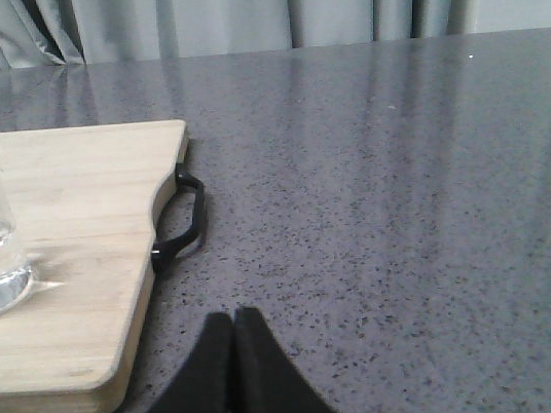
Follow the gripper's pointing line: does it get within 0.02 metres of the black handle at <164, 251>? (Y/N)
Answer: N.
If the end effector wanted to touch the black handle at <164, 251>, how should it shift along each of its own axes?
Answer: 0.036 metres to the left, 0.039 metres down, 0.135 metres forward.
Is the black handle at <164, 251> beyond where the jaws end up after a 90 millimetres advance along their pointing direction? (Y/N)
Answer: Y.
